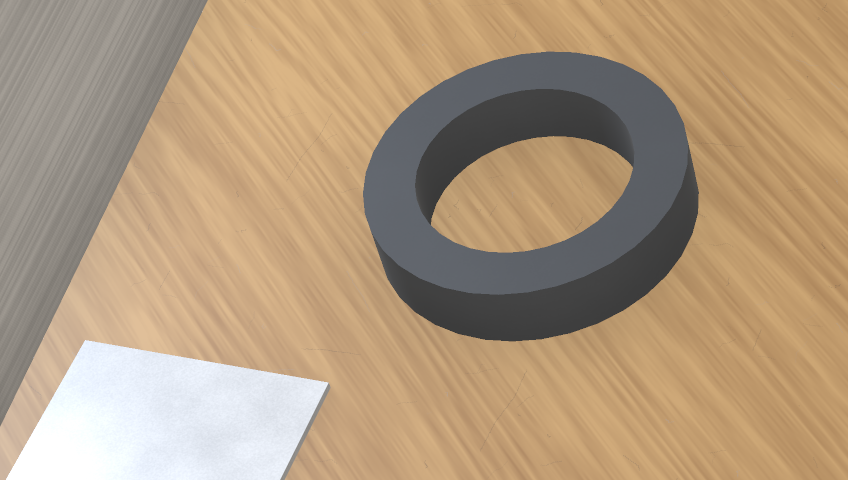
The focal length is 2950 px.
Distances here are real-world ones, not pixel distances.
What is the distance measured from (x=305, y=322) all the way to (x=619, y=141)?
0.413 ft

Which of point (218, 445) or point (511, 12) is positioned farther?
point (511, 12)

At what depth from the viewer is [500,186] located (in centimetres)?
103.2

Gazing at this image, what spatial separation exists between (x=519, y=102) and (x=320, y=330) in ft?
0.354

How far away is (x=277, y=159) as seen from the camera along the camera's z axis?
3.497 feet

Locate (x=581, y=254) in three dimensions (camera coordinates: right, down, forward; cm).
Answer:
(5.2, 0.5, 96.9)

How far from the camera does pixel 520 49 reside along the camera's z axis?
1.077 metres

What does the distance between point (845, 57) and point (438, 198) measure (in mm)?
152

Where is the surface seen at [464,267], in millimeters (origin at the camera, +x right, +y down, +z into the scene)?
(13, 9, 977)

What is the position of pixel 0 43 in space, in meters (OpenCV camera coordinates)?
(-0.142, -0.066, 0.987)

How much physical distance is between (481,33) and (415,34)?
0.026 m

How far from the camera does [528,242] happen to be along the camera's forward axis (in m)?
1.011

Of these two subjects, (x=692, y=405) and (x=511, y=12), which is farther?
(x=511, y=12)

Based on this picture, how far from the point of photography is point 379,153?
3.353 feet

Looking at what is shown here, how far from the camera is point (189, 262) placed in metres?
1.041

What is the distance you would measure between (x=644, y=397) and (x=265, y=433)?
12.6 centimetres

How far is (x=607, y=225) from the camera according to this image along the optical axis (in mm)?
975

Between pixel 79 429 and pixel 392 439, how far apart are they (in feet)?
0.361

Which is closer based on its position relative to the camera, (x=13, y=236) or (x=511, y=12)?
(x=13, y=236)

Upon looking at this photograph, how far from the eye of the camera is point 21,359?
1.018 m

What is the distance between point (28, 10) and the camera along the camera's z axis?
3.290 ft
